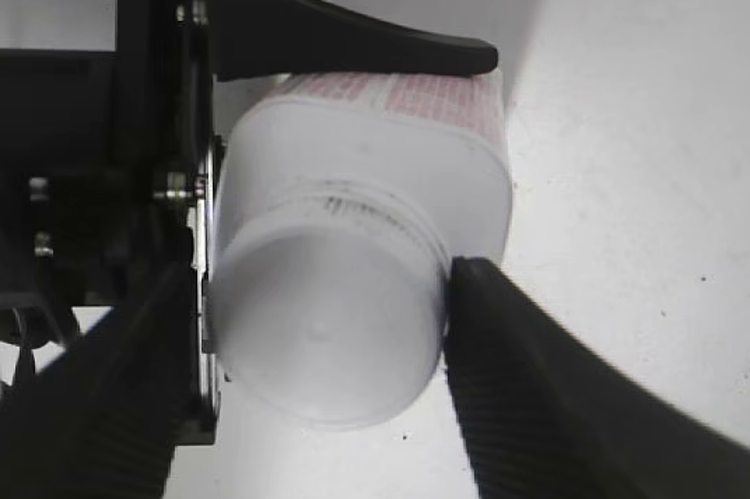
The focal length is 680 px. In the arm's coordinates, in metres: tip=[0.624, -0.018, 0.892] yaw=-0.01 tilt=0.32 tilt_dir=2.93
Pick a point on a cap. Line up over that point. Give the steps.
Cap: pixel (326, 327)
Going straight down, the gripper lands at: (319, 312)
Gap right in the picture ~ 0.004 m
Gap up in the picture ~ 0.003 m
Picture right, in the arm's axes = (cos(yaw), sin(yaw)) = (cos(-0.01), sin(-0.01)) = (1.000, -0.010)
Picture up, in the arm's axes = (-sin(yaw), cos(yaw)) = (0.010, 1.000)
Move = gap right * picture right + gap up * picture up = 0.004 * (1.000, -0.010) + 0.003 * (0.010, 1.000) = (0.004, 0.003) m
Target = tip + move = (0.624, -0.018) + (0.004, 0.003) = (0.628, -0.015) m
Distance to move = sqrt(0.004**2 + 0.003**2) = 0.005 m
Already lined up (within 0.02 m)? 0.005 < 0.02, so yes
